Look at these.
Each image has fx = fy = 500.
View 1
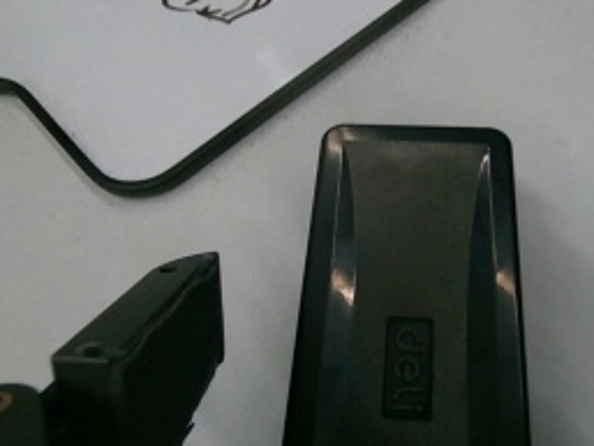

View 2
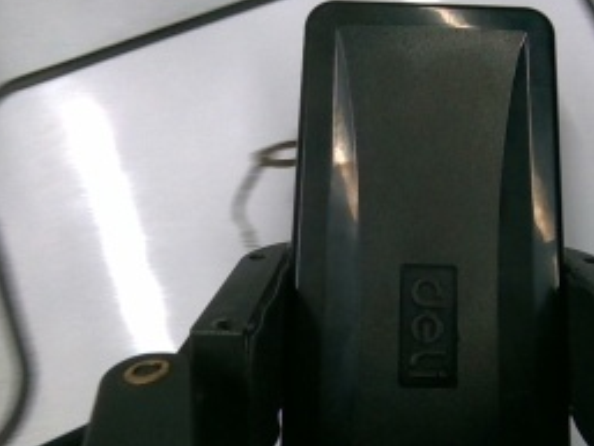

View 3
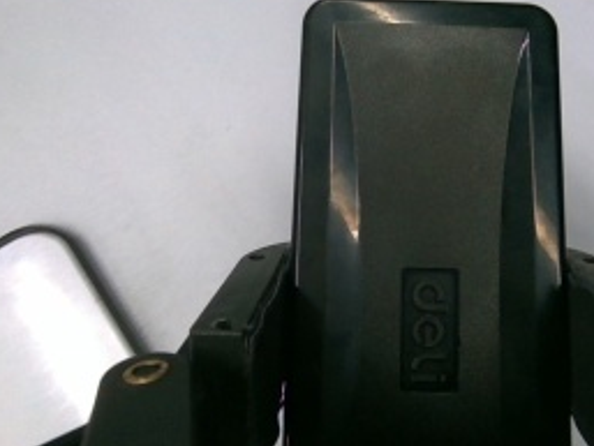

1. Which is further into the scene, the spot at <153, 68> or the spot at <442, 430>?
the spot at <153, 68>
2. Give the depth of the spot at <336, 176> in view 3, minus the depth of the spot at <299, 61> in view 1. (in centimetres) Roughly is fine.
-9 cm
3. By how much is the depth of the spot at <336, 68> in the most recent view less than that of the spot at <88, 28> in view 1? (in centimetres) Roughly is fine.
11 cm
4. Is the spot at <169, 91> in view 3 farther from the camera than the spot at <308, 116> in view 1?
yes
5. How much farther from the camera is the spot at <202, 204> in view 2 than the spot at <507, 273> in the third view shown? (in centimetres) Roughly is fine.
5 cm
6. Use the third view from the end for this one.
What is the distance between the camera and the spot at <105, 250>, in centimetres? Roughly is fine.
approx. 16 cm
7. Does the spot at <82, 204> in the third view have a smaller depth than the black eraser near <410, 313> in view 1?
no
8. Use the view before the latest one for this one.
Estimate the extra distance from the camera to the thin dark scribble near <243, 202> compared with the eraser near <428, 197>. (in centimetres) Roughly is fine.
approx. 4 cm
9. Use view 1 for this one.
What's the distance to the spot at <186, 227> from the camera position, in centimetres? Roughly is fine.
approx. 15 cm
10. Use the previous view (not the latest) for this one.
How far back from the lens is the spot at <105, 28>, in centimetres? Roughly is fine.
approx. 14 cm
